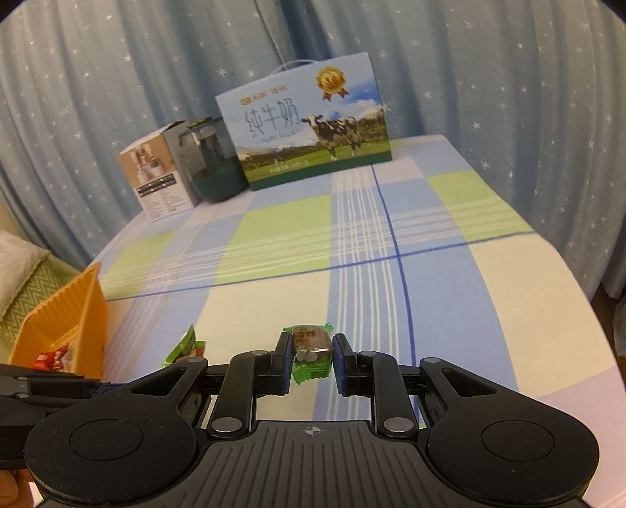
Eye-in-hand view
> Is it the case that the spot at column 267, row 284 is closer to the camera than the spot at column 68, row 248? Answer yes or no.
Yes
> From the camera's point of view, is the spot at column 192, row 36 or the spot at column 335, row 90 farther away?
The spot at column 192, row 36
> How far is the spot at column 271, row 232 from where the picture was taken in millimetres?
404 millimetres
> Which one is less deep in the scene, the spot at column 72, row 220 or the spot at column 511, row 119?
The spot at column 511, row 119
> How far does the spot at column 68, row 248 sit from the spot at column 192, row 36 in millimetres?
1108 millimetres
> Next, the distance between the spot at column 511, row 119 and the spot at column 271, row 232. Measure in millimetres.
656 millimetres
> So how far is the spot at column 267, row 284 from the spot at column 72, row 220 in millimetres?
1163 millimetres
